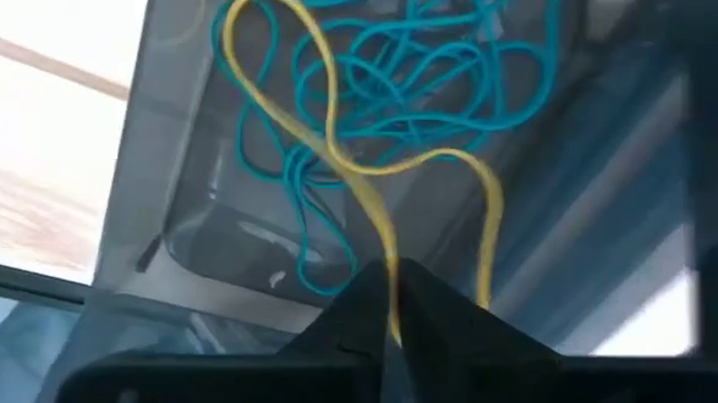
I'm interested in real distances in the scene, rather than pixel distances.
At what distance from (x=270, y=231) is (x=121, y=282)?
0.260 feet

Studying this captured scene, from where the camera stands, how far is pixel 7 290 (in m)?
0.184

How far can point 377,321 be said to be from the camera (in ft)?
0.226

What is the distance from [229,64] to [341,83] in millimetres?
41

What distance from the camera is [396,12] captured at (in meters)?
0.137

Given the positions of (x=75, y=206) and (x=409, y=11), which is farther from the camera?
(x=75, y=206)

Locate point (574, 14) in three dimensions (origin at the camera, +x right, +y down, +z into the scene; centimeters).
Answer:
(7.8, -6.8, 14.4)

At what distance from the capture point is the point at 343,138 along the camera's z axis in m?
0.158

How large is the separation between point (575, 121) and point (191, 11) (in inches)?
5.84

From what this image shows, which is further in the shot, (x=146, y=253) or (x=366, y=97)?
(x=146, y=253)

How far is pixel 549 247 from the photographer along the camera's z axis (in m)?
0.179

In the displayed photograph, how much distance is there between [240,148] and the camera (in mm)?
159

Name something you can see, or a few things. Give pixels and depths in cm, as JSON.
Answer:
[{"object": "dark grey bin", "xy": [195, 191], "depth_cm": 16.7}]

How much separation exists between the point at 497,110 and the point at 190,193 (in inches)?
5.13

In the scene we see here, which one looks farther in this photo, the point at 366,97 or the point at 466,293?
the point at 466,293

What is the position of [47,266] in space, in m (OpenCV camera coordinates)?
(-0.145, 0.030, 0.180)

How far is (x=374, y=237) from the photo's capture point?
0.190 meters

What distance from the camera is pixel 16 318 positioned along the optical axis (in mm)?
193
